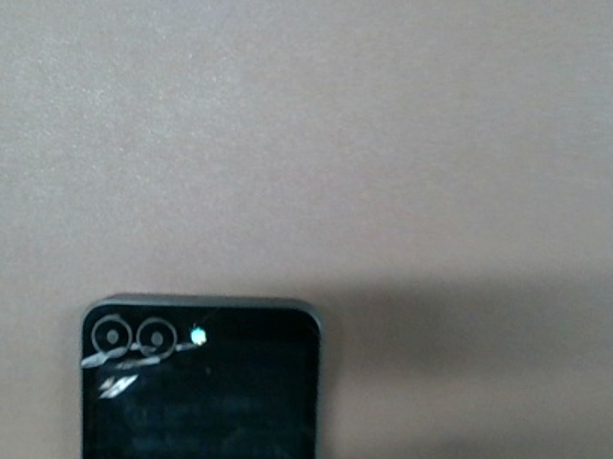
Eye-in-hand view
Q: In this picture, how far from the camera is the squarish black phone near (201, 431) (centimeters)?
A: 17.3 centimeters.
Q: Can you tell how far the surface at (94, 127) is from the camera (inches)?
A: 7.1 inches.
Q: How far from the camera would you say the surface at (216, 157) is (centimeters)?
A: 18.3 centimeters.
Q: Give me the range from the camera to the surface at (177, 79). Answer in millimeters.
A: 182 millimeters.
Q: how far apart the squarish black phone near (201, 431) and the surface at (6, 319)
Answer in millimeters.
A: 73 millimeters.
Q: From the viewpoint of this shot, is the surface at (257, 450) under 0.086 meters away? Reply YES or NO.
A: NO.
